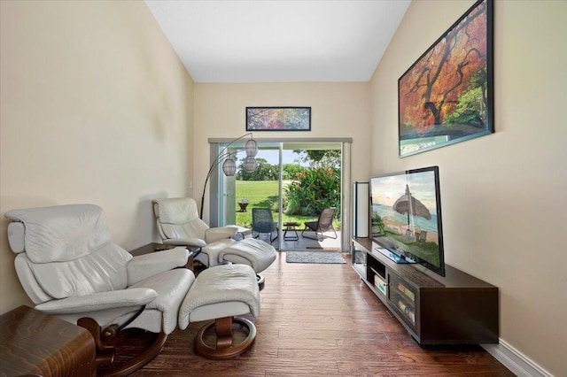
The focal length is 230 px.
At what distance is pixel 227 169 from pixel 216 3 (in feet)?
6.77

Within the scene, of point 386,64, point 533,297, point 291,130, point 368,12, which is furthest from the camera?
point 291,130

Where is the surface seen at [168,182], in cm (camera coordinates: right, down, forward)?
(-157, -8, 315)

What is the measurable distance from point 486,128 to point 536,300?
3.47 ft

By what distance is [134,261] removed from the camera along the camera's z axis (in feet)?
5.81

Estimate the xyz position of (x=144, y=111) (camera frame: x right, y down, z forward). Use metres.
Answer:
(-1.53, -0.86, 2.54)

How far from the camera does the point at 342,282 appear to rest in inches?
107

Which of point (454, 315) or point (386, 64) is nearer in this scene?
point (454, 315)

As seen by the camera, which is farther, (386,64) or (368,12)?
(386,64)

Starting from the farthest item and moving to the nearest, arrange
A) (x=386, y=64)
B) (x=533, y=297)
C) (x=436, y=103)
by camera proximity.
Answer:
(x=386, y=64) > (x=436, y=103) > (x=533, y=297)

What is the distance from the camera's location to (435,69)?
6.86 feet

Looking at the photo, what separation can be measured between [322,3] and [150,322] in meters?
3.19

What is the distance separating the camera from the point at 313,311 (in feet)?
6.82

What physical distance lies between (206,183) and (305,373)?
3.31 meters

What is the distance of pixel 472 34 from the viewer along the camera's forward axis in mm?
1661

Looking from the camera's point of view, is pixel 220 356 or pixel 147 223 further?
pixel 147 223

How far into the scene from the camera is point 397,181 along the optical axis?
217cm

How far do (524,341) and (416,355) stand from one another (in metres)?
0.59

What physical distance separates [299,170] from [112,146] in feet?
9.99

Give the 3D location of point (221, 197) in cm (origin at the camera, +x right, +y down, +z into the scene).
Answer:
(-111, 17, 415)

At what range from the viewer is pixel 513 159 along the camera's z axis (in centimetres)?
139

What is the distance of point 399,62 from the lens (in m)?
2.87

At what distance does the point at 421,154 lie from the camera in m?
2.36
